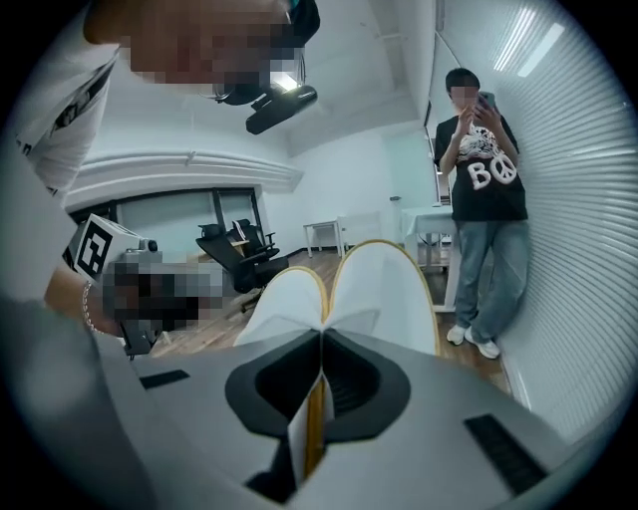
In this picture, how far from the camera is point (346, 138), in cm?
263.2 centimeters
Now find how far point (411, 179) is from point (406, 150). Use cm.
55.2 centimeters
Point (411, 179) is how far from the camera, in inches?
91.1 inches
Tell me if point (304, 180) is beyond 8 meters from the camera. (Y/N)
N
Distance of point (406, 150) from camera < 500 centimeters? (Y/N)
Y
